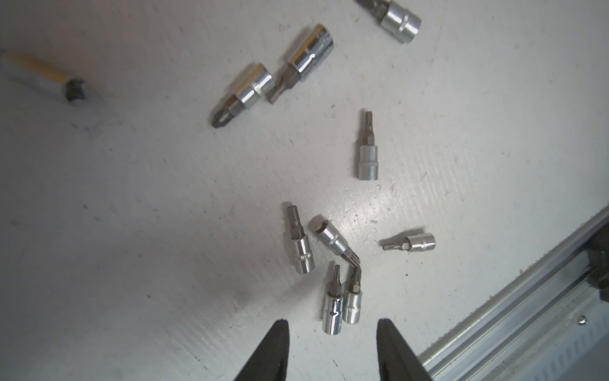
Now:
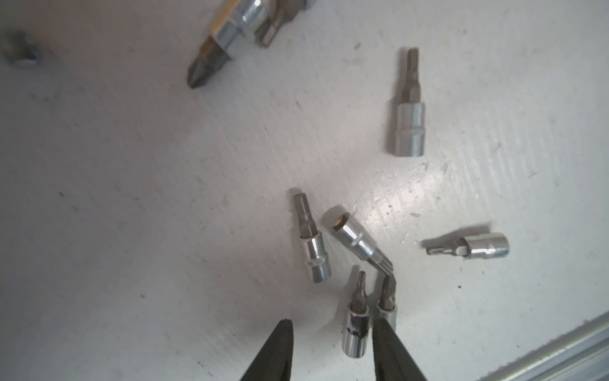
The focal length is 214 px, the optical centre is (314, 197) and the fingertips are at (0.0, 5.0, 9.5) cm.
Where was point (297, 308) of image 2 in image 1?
[285, 298]
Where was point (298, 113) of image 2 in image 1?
[291, 148]
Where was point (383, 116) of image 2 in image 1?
[350, 152]
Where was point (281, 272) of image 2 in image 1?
[274, 269]
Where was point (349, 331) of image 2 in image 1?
[327, 312]
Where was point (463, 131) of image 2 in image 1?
[402, 163]
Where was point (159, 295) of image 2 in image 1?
[165, 295]
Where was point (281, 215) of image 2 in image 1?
[276, 222]
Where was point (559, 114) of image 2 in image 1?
[459, 155]
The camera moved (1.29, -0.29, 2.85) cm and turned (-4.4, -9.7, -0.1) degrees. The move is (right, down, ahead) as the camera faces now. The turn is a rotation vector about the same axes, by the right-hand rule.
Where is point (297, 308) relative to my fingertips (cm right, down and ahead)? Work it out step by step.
In image 1: (285, 298)
Lens distortion: small
With the camera's turn undone = (285, 298) rotated by (4.4, 9.7, 0.1) degrees = (322, 278)
Parallax in y = 278 − 308 = -30 px
Pixels from centre = 278 − 197 = 81 px
Depth = (focal length × move down − pixels from centre × move ahead) ÷ parallax = (214 × (-0.29) − 81 × 2.85) ÷ (-30) = (-62.06 − 230.85) ÷ (-30) = -292.91 ÷ (-30) = 9.8 cm
Right of the camera ≈ -0.8 cm
Down from the camera ≈ 4.7 cm
From the fingertips = (right, down, depth) − fingertips = (-0.8, 4.7, 9.8) − (0.0, 5.0, 9.5) = (-0.8, -0.3, 0.3) cm
Between the fingers? yes
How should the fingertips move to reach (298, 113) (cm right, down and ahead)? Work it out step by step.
In image 1: (291, 148)
Lens distortion: small
With the camera's turn undone = (291, 148) rotated by (4.4, 9.7, 0.1) degrees = (327, 131)
Parallax in x = 327 − 298 = 29 px
Pixels from centre = 327 − 314 = 13 px
Depth = (focal length × move right − pixels from centre × move ahead) ÷ parallax = (214 × 1.29 − 13 × 2.85) ÷ 29 = (276.06 − 37.05) ÷ 29 = 239.01 ÷ 29 = 8.2 cm
Right of the camera = (x − centre x) × depth ÷ focal length = (298 − 314) × 8.2 ÷ 214 = -0.6 cm
Down from the camera = (y − centre y) × depth ÷ focal length = (113 − 197) × 8.2 ÷ 214 = -3.2 cm
From the fingertips = (right, down, depth) − fingertips = (-0.6, -3.2, 8.2) − (0.0, 5.0, 9.5) = (-0.6, -8.2, -1.3) cm
Between the fingers? no
